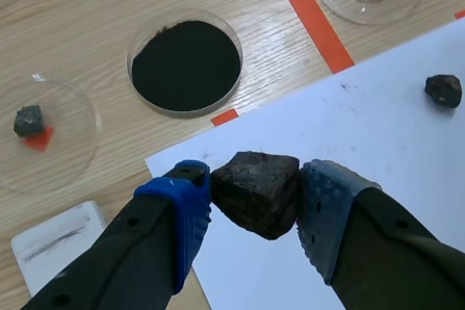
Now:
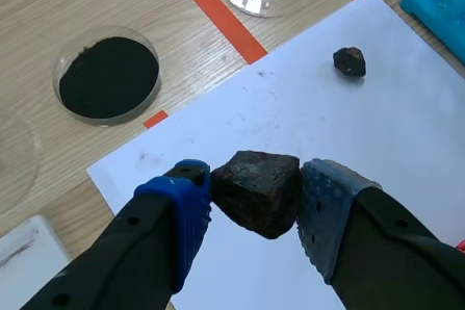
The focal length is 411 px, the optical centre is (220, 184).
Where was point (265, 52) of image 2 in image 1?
[352, 63]
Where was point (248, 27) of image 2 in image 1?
[337, 32]
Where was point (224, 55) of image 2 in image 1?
[307, 59]
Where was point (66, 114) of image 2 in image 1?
[132, 96]
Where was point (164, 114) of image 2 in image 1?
[235, 114]
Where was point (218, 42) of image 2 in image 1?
[303, 43]
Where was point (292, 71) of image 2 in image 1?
[378, 89]
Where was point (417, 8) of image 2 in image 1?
out of view
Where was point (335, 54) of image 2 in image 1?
[429, 79]
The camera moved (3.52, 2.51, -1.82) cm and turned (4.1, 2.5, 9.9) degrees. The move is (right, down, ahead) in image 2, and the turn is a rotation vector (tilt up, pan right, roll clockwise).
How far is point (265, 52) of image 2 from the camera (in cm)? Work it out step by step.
Match in image 1: (352, 63)
Lens distortion: small
Without the rotation = (352, 63) rotated by (-4.1, -2.5, -9.9) degrees = (311, 77)
Shift in x = 311 − 265 = 46 px
Pixels from centre = 311 − 220 = 91 px
Depth = (focal length × move right − pixels from centre × move ahead) ÷ shift = (411 × 3.52 − 91 × (-1.82)) ÷ 46 = (1446.72 − (-165.62)) ÷ 46 = 1612.34 ÷ 46 = 35.1 cm
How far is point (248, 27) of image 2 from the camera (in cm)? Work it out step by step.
Match in image 1: (337, 32)
Lens distortion: small
Without the rotation = (337, 32) rotated by (-4.1, -2.5, -9.9) degrees = (291, 50)
Shift in x = 291 − 248 = 43 px
Pixels from centre = 291 − 220 = 71 px
Depth = (focal length × move right − pixels from centre × move ahead) ÷ shift = (411 × 3.52 − 71 × (-1.82)) ÷ 43 = (1446.72 − (-129.22)) ÷ 43 = 1575.94 ÷ 43 = 36.6 cm
